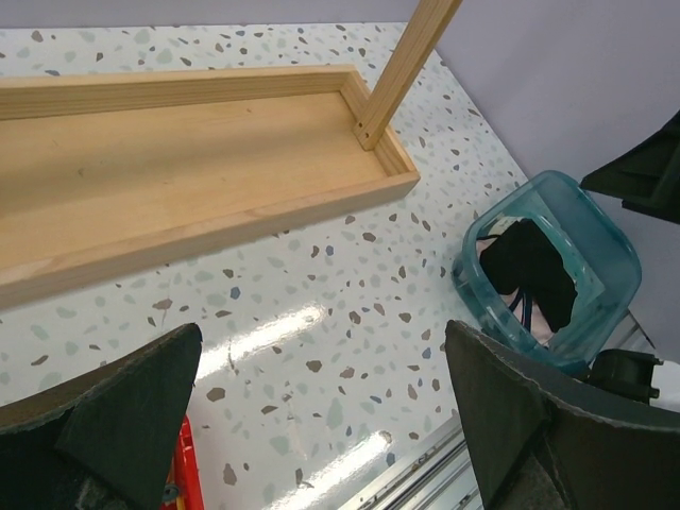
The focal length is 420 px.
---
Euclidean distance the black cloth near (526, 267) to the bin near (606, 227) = 0.266 meters
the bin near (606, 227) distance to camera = 0.746 meters
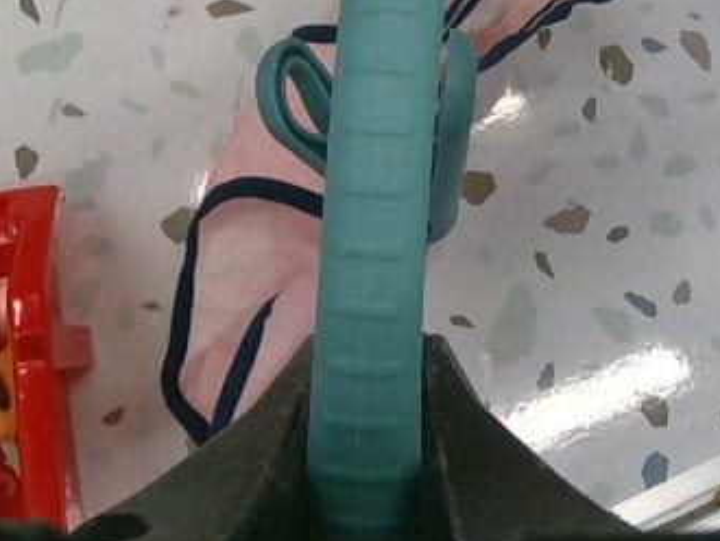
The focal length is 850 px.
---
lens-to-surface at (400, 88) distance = 0.083 meters
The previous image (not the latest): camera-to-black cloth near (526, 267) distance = 0.599 meters
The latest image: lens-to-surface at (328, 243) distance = 0.087 meters
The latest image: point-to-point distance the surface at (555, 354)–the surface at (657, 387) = 0.047 meters
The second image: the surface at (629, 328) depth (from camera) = 0.354 meters
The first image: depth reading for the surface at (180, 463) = 0.346 meters
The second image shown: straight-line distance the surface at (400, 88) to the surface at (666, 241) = 0.304 meters
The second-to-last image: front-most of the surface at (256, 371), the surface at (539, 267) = the surface at (256, 371)
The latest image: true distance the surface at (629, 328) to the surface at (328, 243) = 0.292 meters
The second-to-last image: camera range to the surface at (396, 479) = 0.476 meters
